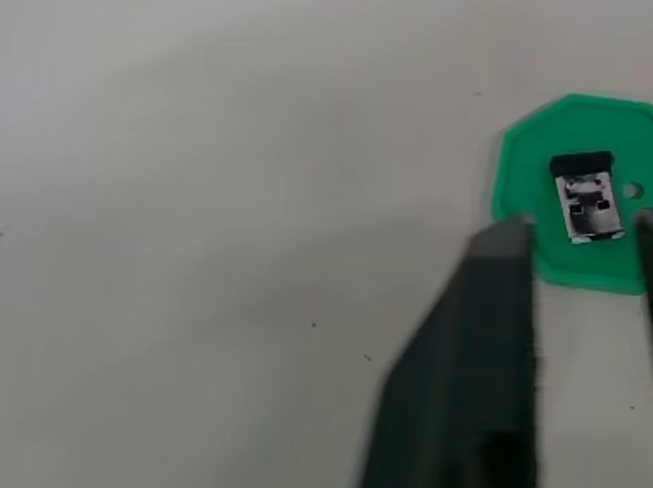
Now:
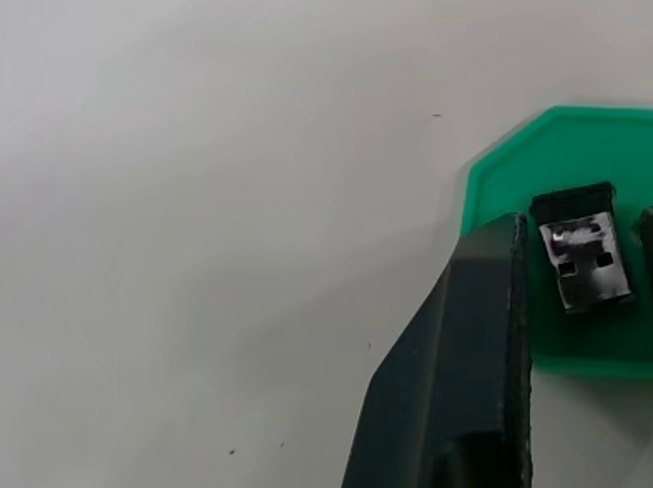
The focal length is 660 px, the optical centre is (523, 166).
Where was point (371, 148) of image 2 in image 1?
[425, 113]
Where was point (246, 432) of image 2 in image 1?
[323, 310]
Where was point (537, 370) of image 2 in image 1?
[549, 279]
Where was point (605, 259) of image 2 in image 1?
[604, 205]
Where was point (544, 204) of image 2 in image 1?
[560, 164]
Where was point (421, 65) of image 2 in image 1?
[466, 54]
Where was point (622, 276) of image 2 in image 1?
[616, 217]
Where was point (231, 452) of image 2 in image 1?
[311, 323]
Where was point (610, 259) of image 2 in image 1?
[608, 205]
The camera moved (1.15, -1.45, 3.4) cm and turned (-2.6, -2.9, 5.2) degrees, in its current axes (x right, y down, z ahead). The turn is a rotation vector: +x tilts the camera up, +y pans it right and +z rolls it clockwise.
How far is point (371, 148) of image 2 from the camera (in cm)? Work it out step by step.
In image 1: (425, 113)
Lens distortion: small
Corrected for the turn = (425, 113) rotated by (2.6, 2.9, -5.2) degrees = (453, 91)
Parallax in x = 453 - 371 = 82 px
Pixels from centre = 453 - 523 = -70 px
Depth = (focal length * move right - pixels from centre * move ahead) / parallax = (660 * 1.15 - (-70) * 3.4) / 82 = (759 - (-238)) / 82 = 997 / 82 = 12.2 cm
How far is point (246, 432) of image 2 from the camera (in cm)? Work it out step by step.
In image 1: (323, 310)
Lens distortion: small
Corrected for the turn = (323, 310) rotated by (2.6, 2.9, -5.2) degrees = (373, 293)
Parallax in y = 293 - 432 = -139 px
Pixels from centre = 293 - 166 = 127 px
Depth = (focal length * move down - pixels from centre * move ahead) / parallax = (660 * (-1.45) - 127 * 3.4) / (-139) = (-957 - 431.8) / (-139) = -1388.8 / (-139) = 10.0 cm
